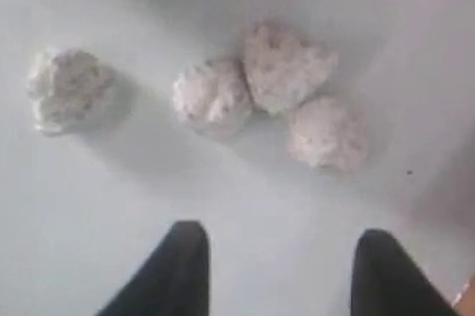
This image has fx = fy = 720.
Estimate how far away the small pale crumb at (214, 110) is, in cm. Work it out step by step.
Real size ≈ 1.7 cm
Edge pixels: (198, 64), (224, 137)
Apparent size = √((224 − 198)² + (137 − 64)²) = 77 px
Distance = focal length × real size ÷ apparent size = 720 × 1.7 ÷ 77 = 15.9 cm
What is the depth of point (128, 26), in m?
0.159
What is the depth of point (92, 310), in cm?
16.2
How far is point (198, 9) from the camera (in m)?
0.160
